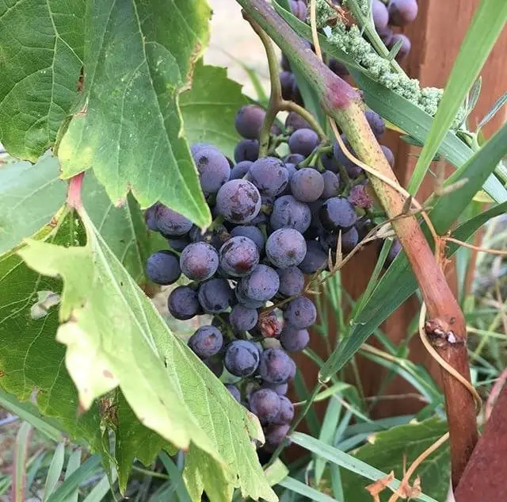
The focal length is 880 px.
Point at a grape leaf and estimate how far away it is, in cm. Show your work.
Location: (147, 365)
Edge pixels: (38, 241), (264, 498)
Apparent span = sqrt((264 - 38)^2 + (498 - 241)^2) = 342 px
True span ≈ 8.6 cm
Depth = focal length * true span / apparent span = 880 * 8.6 / 342 = 22.1 cm
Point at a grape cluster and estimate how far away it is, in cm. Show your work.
Location: (261, 254)
Edge pixels: (266, 450), (292, 114)
Apparent span = sqrt((292 - 266)^2 + (450 - 114)^2) = 337 px
True span ≈ 10.7 cm
Depth = focal length * true span / apparent span = 880 * 10.7 / 337 = 27.9 cm
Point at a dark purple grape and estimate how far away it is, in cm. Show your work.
Location: (211, 169)
Edge pixels: (207, 148), (215, 193)
Apparent span = sqrt((215 - 207)^2 + (193 - 148)^2) = 46 px
True span ≈ 1.4 cm
Depth = focal length * true span / apparent span = 880 * 1.4 / 46 = 26.8 cm
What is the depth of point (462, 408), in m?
0.22
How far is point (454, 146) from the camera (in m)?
0.26
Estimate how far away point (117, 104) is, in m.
0.25
